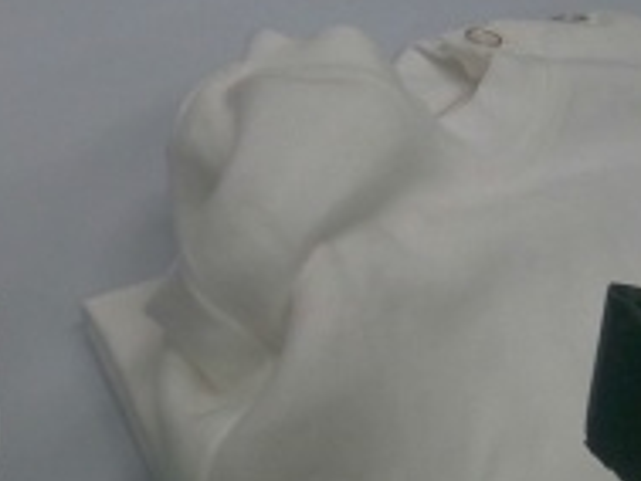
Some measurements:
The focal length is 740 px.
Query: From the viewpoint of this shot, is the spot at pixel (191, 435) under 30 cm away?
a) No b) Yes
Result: b
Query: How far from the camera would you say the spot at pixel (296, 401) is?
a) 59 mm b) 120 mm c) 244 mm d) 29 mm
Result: b
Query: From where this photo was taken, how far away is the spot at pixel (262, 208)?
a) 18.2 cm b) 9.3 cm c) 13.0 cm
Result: c
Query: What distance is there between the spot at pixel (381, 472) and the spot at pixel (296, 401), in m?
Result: 0.020 m
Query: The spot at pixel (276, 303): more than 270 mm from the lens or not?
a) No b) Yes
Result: a
